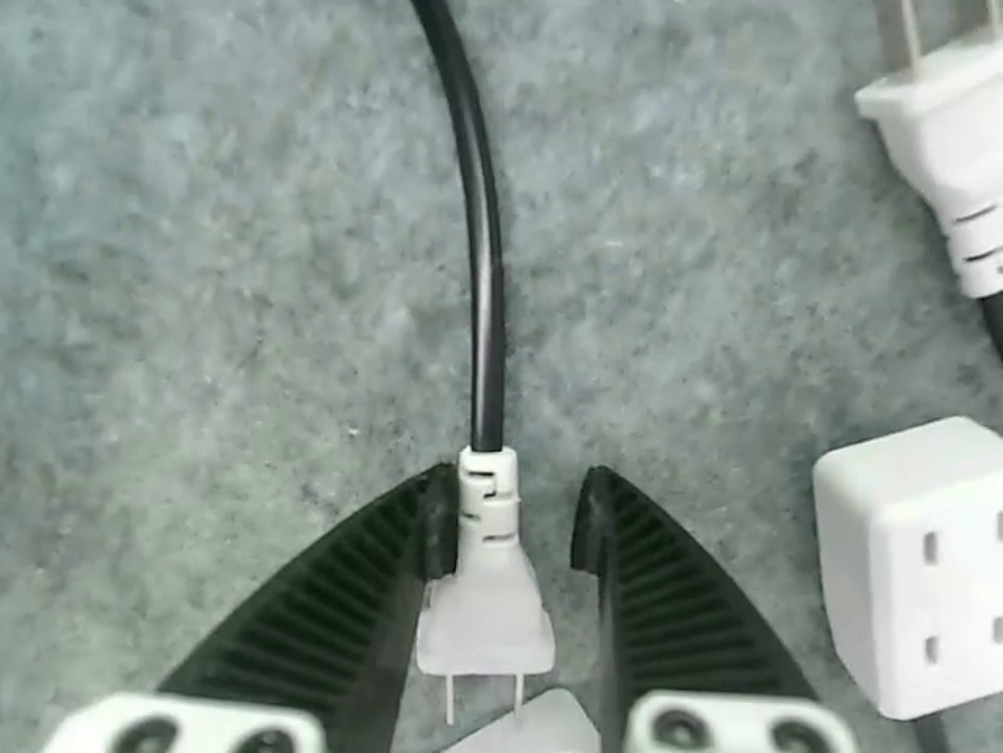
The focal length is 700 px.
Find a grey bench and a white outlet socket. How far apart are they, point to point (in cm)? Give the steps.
Grey bench: pixel (188, 237), depth ≈ 10.7 cm
White outlet socket: pixel (909, 565), depth ≈ 11.0 cm
Gap in the image plane ≈ 12.1 cm
Depth gap = 11.0 − 10.7 = 0.3 cm
Distance = √(gap in the image plane² + depth gap²) = √(12.1² + 0.3²) = 12.1 cm
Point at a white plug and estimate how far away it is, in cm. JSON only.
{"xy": [483, 604], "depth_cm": 11.3}
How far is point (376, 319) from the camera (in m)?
0.113
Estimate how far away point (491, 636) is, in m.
0.115
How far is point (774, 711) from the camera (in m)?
0.076
